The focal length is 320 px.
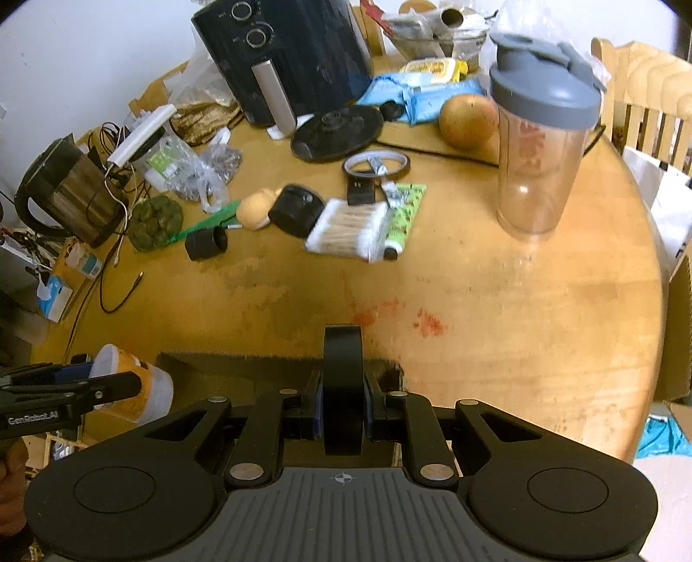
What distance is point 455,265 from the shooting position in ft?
1.020

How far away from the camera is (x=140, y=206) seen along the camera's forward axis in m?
0.505

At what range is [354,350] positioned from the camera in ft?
0.362

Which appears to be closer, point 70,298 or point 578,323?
point 578,323

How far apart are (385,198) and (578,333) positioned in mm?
252

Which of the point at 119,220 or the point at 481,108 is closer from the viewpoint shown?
the point at 481,108

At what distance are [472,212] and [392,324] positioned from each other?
0.158 m

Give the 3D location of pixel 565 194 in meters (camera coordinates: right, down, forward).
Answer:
(0.205, -0.098, 0.234)

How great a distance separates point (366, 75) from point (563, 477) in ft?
2.032

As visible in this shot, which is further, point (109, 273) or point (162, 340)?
point (109, 273)

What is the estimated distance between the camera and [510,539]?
1.44 inches

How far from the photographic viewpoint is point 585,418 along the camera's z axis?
8.22 inches

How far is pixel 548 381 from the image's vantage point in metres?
0.235

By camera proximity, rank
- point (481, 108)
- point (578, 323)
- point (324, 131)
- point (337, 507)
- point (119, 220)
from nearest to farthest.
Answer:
point (337, 507) < point (578, 323) < point (481, 108) < point (324, 131) < point (119, 220)

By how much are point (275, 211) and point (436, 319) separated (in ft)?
0.685

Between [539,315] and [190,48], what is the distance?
3.421 feet

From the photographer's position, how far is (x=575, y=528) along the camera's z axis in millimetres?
34

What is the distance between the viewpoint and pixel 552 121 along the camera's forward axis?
16.1 cm

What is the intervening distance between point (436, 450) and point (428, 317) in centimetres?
24.1

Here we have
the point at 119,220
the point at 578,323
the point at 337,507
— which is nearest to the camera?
the point at 337,507

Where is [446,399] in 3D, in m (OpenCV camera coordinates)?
(0.089, 0.083, 0.259)

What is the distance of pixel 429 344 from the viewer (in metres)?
0.285

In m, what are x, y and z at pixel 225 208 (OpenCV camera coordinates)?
(-0.181, -0.144, 0.464)
